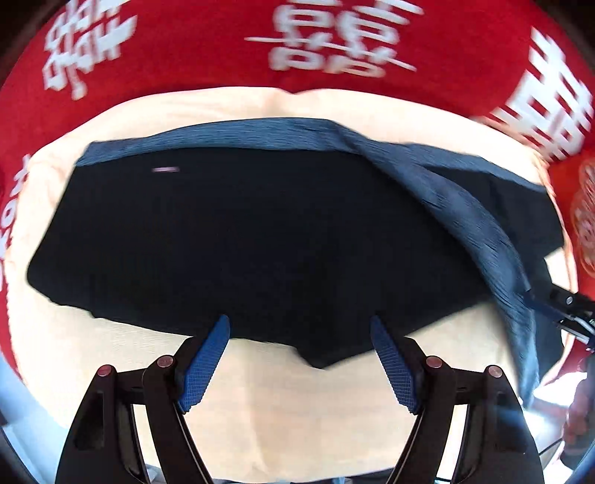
cream cloth sheet visible? -> yes
does the dark navy fabric pants near x=238, y=238 exceed 10 centimetres in distance from the camera -> yes
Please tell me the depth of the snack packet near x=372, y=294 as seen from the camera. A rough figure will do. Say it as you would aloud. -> can't see any snack packet
What distance separates the surface at x=357, y=147 from the camera? A rough figure will do. Say it as you would aloud. -> nineteen centimetres
